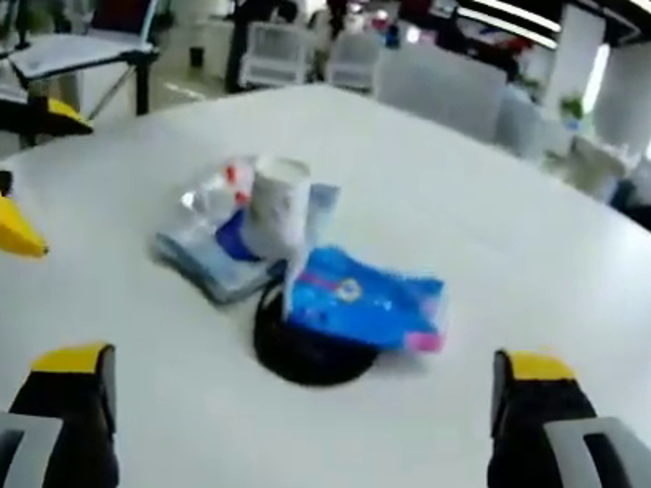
(1) The paper cup length in m? Round it.
Solution: 0.10 metres
(2) Which of the paper cup and the blue packet at 349,300 is at the greater distance from the camera?
Solution: the paper cup
(3) If you measured straight from the blue packet at 349,300 to the paper cup at 274,224 with a ruler, what would you get in m? Round it.
Solution: 0.10 metres
(4) Looking at the paper cup, how wide is it in m? Round it.
Solution: 0.06 metres
